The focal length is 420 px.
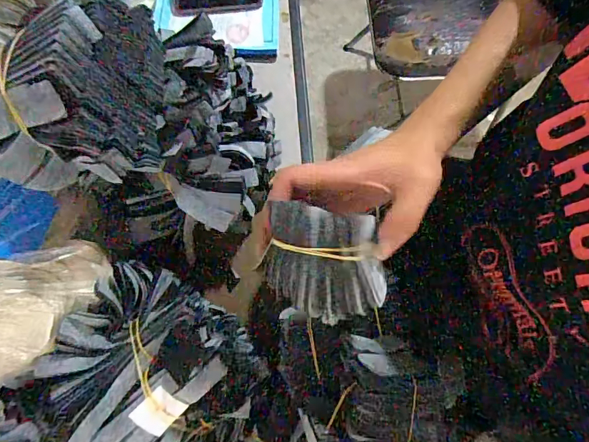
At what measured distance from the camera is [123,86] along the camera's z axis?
42.7 cm

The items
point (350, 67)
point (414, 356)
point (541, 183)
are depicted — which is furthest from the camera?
point (350, 67)

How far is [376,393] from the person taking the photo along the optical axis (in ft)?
1.143

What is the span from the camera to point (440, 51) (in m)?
1.119

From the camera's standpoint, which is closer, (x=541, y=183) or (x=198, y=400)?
(x=541, y=183)

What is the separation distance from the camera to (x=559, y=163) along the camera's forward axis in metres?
0.242

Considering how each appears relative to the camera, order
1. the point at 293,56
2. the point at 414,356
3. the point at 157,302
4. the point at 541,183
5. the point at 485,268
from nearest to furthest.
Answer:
the point at 541,183, the point at 485,268, the point at 414,356, the point at 157,302, the point at 293,56

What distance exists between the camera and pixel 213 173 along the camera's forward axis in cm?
47.1

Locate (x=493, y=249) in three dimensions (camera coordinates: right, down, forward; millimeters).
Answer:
(139, 20, 284)

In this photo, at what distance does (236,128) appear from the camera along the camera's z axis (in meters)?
0.535

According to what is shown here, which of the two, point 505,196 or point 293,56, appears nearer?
point 505,196

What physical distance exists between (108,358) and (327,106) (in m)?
1.202

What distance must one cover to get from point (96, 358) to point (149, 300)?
8.1 cm

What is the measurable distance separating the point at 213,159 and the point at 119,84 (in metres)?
0.118

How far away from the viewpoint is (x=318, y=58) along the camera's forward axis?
1.632 meters

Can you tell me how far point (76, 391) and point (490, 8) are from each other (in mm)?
1403

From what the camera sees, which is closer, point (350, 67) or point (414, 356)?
point (414, 356)

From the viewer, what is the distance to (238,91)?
0.558 m

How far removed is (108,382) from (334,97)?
1.238m

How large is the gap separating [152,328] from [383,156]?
330 millimetres

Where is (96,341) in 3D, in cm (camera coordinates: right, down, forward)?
(-21.5, 13.1, 48.1)

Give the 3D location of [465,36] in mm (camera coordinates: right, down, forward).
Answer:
(475, -514, 1113)

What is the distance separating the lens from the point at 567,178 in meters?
0.238
